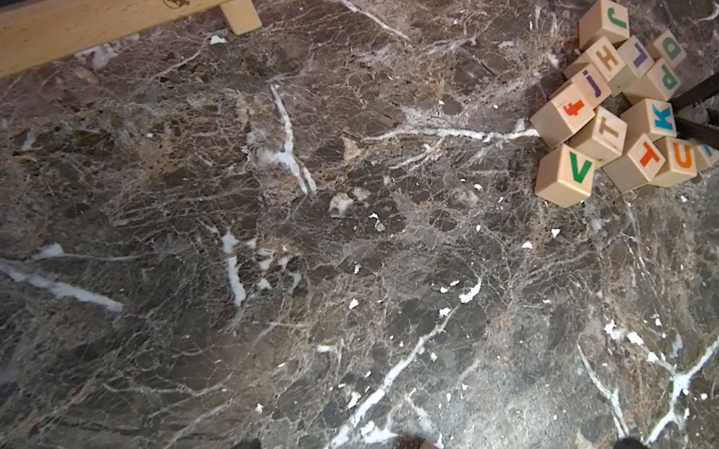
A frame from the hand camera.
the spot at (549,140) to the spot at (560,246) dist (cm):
8.0
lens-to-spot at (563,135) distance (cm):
28.1
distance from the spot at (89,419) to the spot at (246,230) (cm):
10.9
